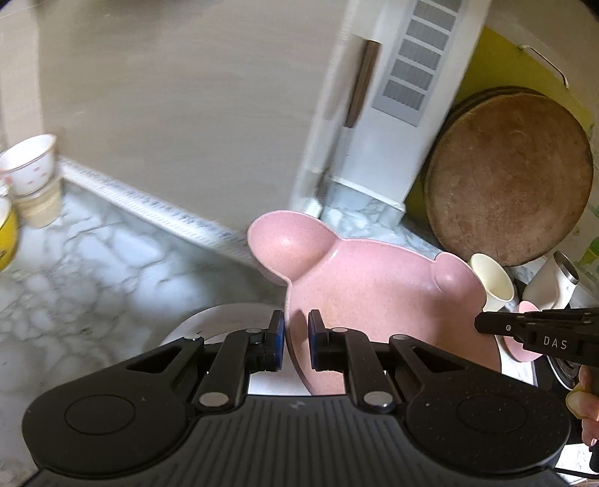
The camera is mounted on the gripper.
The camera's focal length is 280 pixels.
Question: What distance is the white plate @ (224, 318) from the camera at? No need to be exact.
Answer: The depth at the white plate @ (224, 318) is 27 centimetres.

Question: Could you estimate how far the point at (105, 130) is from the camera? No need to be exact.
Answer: In camera coordinates, the point at (105, 130) has a depth of 27 centimetres.

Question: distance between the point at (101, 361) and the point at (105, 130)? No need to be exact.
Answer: The distance separating the point at (101, 361) and the point at (105, 130) is roughly 28 centimetres.

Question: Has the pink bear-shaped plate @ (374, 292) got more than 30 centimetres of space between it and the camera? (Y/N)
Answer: N

